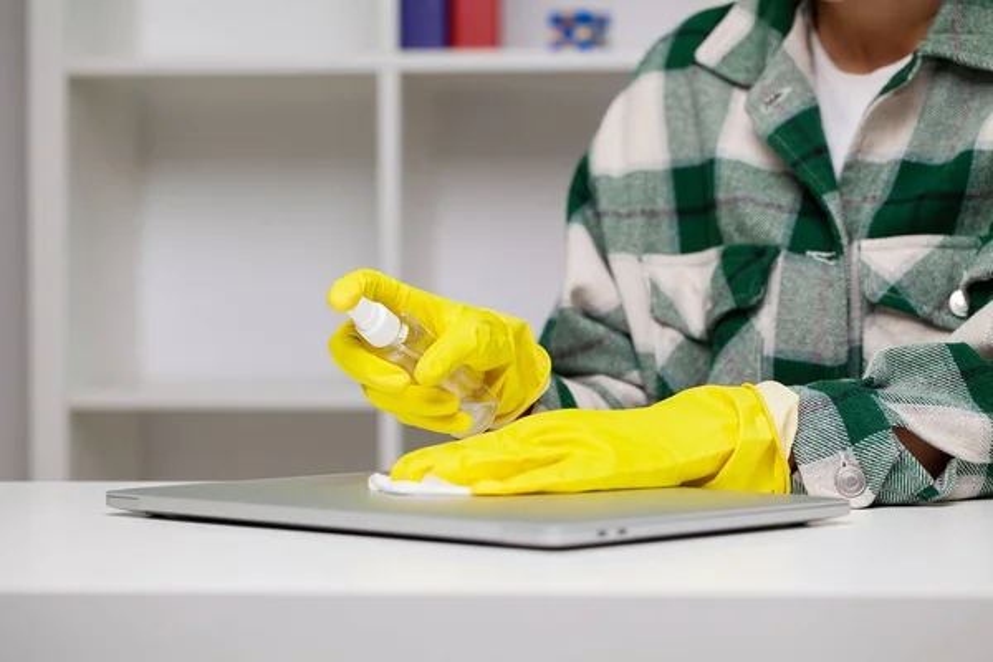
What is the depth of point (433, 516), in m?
0.70
